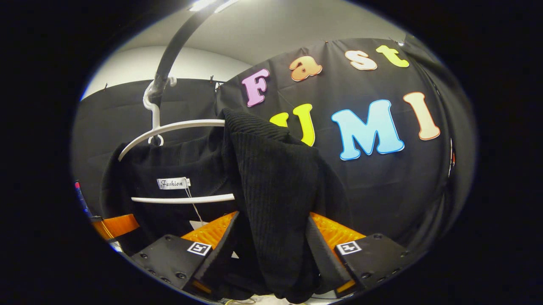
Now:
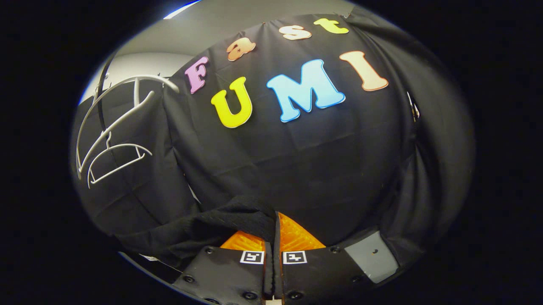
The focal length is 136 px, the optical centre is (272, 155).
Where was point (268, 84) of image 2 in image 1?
[333, 117]
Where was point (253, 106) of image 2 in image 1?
[316, 137]
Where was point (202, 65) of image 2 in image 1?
[262, 78]
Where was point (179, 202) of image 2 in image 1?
hidden
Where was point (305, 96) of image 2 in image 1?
[368, 138]
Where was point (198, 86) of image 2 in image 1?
[256, 101]
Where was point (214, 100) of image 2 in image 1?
[274, 120]
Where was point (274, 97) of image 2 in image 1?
[338, 132]
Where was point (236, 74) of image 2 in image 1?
[301, 98]
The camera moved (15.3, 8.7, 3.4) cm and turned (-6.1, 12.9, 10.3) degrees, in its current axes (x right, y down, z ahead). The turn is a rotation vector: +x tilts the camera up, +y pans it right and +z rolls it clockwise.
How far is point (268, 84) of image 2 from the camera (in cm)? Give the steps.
Same point in image 1: (333, 117)
Lens distortion: too large to triangulate
Depth by eye: about 62.7 cm
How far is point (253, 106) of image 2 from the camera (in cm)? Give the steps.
Same point in image 1: (316, 137)
Lens distortion: too large to triangulate
Depth by eye: about 68.2 cm
